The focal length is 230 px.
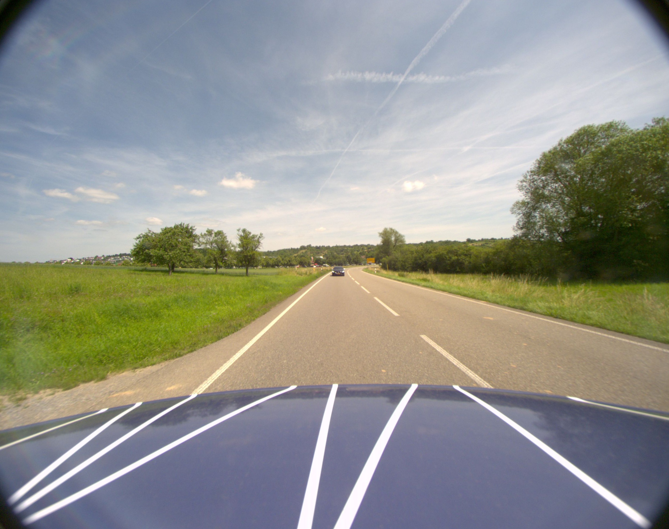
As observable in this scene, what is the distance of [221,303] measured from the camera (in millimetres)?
10139

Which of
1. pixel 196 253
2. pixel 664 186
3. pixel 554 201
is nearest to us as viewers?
pixel 664 186

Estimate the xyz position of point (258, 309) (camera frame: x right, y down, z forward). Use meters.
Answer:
(-3.00, 1.65, 9.12)

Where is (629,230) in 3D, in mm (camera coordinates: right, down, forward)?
(25995, -3236, 20789)

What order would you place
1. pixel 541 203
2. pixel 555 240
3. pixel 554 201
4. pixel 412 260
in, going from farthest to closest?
pixel 412 260 → pixel 541 203 → pixel 554 201 → pixel 555 240

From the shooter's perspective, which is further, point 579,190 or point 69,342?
point 579,190

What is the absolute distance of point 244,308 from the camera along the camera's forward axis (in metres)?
9.25

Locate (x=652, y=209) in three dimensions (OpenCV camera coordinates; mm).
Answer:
(26006, -4712, 19294)

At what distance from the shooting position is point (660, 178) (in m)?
18.2

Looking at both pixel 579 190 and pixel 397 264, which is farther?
pixel 397 264

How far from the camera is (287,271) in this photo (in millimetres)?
37235

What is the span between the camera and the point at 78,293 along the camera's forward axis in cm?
909

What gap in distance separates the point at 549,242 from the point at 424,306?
2501 centimetres

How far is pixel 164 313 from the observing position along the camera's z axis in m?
7.43

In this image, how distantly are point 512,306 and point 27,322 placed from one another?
44.9ft

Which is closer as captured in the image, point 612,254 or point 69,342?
point 69,342

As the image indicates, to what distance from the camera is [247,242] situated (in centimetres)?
2917

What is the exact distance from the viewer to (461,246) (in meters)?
47.0

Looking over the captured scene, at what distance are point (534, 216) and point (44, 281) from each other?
4330 centimetres

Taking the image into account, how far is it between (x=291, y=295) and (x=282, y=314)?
4931 millimetres

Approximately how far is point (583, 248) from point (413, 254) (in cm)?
4238

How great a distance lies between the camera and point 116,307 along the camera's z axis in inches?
262

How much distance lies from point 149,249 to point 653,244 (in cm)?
4906
